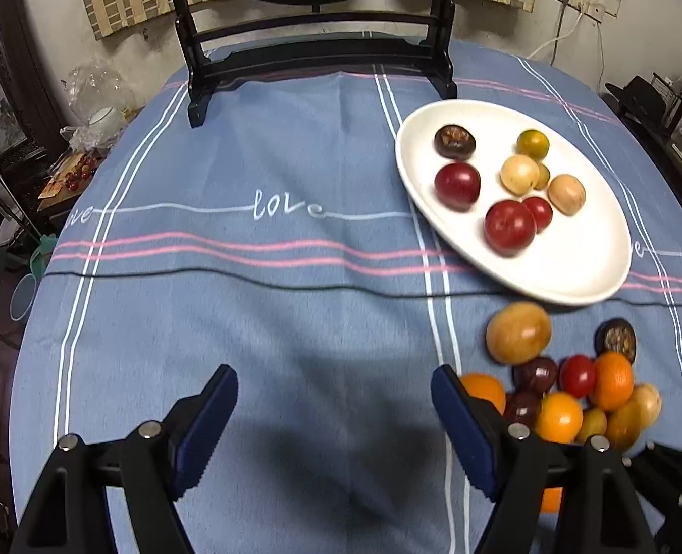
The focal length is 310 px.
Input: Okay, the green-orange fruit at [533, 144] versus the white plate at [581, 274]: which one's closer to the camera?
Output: The white plate.
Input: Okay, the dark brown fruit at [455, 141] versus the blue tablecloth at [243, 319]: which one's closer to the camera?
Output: The blue tablecloth.
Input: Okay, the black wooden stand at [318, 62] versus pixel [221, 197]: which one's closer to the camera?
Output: Pixel [221, 197].
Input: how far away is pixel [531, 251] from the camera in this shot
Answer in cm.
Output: ~22.5 centimeters.
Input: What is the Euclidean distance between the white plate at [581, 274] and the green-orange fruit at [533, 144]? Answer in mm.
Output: ~145 millimeters.
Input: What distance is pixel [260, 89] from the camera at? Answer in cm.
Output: ~35.7 centimeters.
